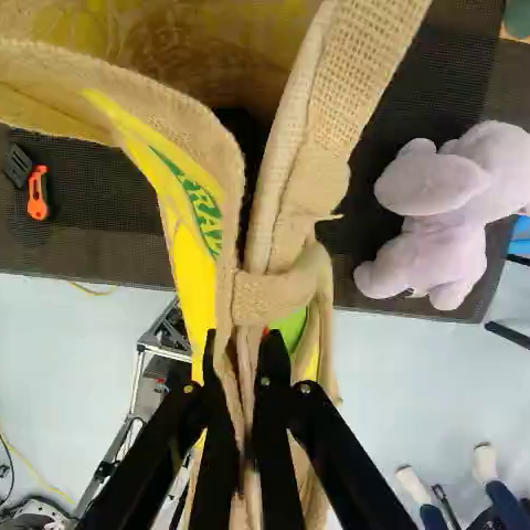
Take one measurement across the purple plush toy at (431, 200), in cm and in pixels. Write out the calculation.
True span ≈ 18.4 cm
Opposite edges: (390, 164), (485, 247)
Apparent span = √((485 - 390)² + (247 - 164)²) = 126 px
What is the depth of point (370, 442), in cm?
146.3
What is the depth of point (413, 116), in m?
0.448
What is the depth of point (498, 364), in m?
1.292
